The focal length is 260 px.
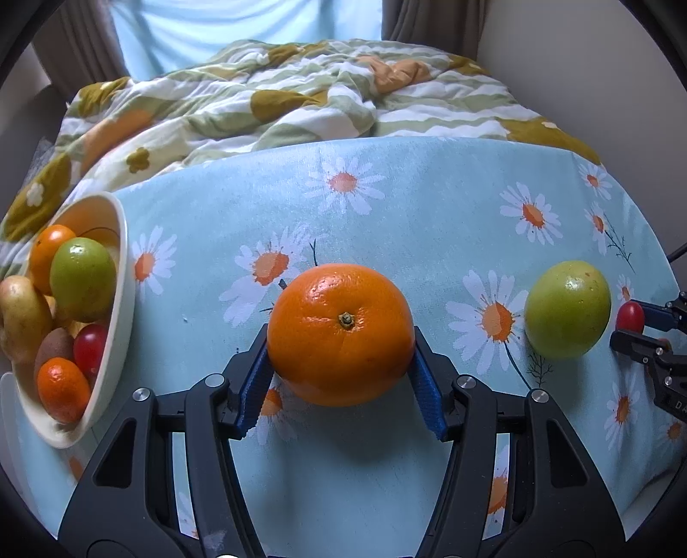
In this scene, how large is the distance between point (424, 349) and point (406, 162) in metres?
0.142

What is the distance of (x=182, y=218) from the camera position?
16.6 centimetres

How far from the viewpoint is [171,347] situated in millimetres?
124

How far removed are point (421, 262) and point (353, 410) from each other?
0.087 meters

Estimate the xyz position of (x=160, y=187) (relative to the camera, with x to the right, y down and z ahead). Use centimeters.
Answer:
(-15.6, -6.4, 18.3)

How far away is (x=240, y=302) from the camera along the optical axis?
137mm

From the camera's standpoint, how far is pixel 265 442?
10.3cm

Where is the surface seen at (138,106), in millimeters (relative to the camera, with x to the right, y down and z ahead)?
(-562, -433, 472)

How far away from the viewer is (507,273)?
141mm

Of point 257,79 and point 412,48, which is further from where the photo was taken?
point 412,48

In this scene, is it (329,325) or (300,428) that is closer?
(329,325)

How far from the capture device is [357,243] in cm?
15.3

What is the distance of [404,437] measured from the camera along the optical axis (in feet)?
0.338

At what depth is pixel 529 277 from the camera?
0.456ft

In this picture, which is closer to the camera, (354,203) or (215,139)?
(354,203)

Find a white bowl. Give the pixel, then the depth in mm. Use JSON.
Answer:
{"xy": [123, 301], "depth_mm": 102}

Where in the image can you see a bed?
[301,90]

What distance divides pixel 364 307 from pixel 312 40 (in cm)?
140.2

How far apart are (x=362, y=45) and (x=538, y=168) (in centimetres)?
93.5
